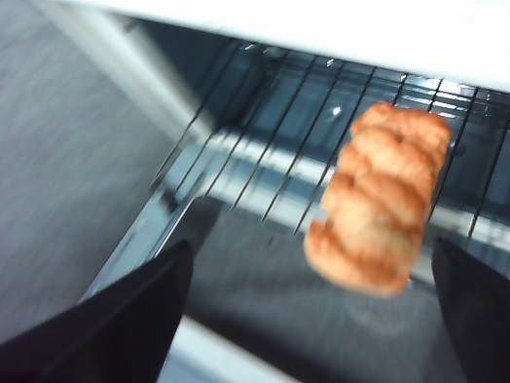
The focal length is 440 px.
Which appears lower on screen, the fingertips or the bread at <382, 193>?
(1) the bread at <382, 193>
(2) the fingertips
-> 2
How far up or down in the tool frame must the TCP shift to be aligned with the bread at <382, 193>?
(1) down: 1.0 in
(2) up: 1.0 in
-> 1
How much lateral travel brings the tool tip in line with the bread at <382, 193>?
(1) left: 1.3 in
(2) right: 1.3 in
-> 2
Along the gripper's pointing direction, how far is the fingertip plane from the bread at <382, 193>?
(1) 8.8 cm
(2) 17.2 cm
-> 1
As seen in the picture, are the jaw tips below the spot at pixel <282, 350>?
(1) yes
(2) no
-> 2
